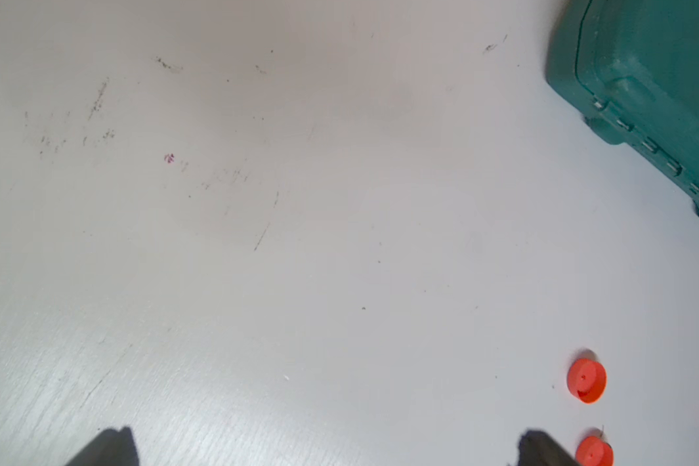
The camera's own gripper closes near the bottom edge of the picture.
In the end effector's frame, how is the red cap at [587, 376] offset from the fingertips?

7.0 inches right; 5.6 inches down; 6.0 inches forward

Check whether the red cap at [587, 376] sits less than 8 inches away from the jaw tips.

no

